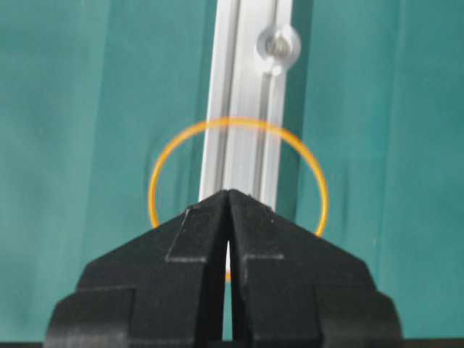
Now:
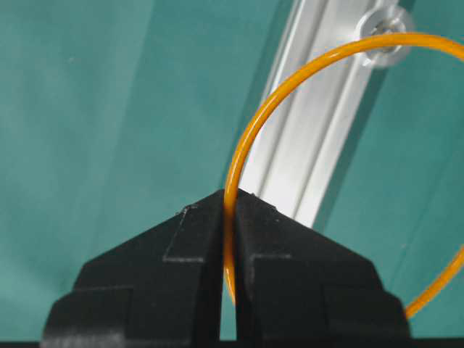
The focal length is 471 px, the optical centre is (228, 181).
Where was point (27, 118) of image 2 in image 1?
[11, 190]
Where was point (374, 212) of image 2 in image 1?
[335, 224]
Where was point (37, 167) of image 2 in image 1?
[21, 232]
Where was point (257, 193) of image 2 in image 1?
hidden
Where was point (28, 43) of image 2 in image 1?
[10, 127]
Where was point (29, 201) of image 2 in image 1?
[15, 267]
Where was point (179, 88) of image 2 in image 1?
[137, 142]
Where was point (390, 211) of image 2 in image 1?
[350, 221]
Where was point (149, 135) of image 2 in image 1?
[117, 186]
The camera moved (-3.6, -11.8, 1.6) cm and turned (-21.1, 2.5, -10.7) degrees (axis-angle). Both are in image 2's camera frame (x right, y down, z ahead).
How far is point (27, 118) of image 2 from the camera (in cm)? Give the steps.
Match in image 1: (11, 190)
Lens distortion: small
Without the rotation = (11, 190) rotated by (21.1, -2.5, 10.7) degrees = (-14, -40)
Disparity in y = -40 - 118 = -158 px
Pixels from centre = -40 - 181 = -221 px
Depth = (focal length · move down - pixels from centre · move ahead) / disparity = (471 · (-11.8) - (-221) · 1.6) / (-158) = (-5557.8 - (-353.6)) / (-158) = -5204.2 / (-158) = 32.9 cm
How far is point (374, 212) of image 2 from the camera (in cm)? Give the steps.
Match in image 1: (335, 224)
Lens distortion: small
Without the rotation = (335, 224) rotated by (21.1, -2.5, 10.7) degrees = (323, 66)
Disparity in y = 66 - 212 = -146 px
Pixels from centre = 66 - 181 = -115 px
Depth = (focal length · move down - pixels from centre · move ahead) / disparity = (471 · (-11.8) - (-115) · 1.6) / (-146) = (-5557.8 - (-184)) / (-146) = -5373.8 / (-146) = 36.8 cm
